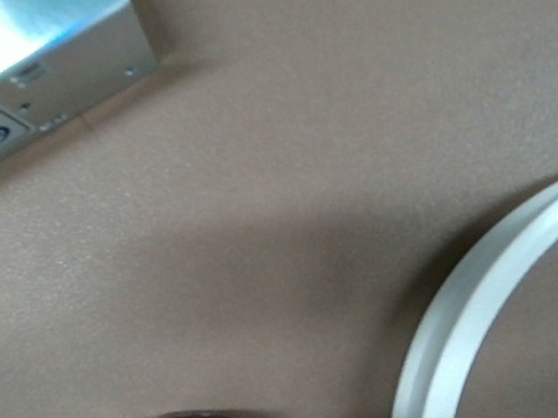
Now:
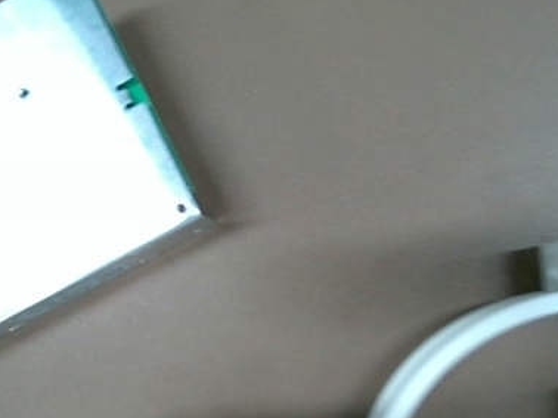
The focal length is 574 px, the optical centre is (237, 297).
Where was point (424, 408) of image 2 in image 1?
[485, 337]
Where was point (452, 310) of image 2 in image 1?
[521, 185]
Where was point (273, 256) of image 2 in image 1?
[247, 114]
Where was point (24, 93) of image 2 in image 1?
out of view
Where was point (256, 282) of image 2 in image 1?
[221, 157]
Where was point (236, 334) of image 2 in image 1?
[195, 239]
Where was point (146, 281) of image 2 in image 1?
[52, 164]
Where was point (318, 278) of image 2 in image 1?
[316, 145]
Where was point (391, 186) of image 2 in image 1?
out of view
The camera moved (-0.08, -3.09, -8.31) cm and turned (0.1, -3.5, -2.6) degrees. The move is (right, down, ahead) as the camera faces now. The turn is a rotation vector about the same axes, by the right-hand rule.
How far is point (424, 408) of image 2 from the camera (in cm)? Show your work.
Same point in image 1: (485, 337)
Lens distortion: small
With the camera's turn undone = (485, 337) rotated by (-0.1, 3.5, 2.6) degrees = (526, 352)
Disparity in x = 526 - 424 = 102 px
Pixels from centre = 526 - 237 = 289 px
Depth = (focal length * move right - pixels from centre * move ahead) / disparity = (574 * (-0.08) - 289 * (-8.31)) / 102 = (-45.92 - (-2401.59)) / 102 = 2355.67 / 102 = 23.1 cm
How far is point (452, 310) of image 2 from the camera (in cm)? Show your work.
Same point in image 1: (521, 185)
Lens distortion: small
With the camera's turn undone = (521, 185) rotated by (-0.1, 3.5, 2.6) degrees = (571, 197)
Disparity in x = 571 - 452 = 119 px
Pixels from centre = 571 - 237 = 334 px
Depth = (focal length * move right - pixels from centre * move ahead) / disparity = (574 * (-0.08) - 334 * (-8.31)) / 119 = (-45.92 - (-2775.54)) / 119 = 2729.62 / 119 = 22.9 cm
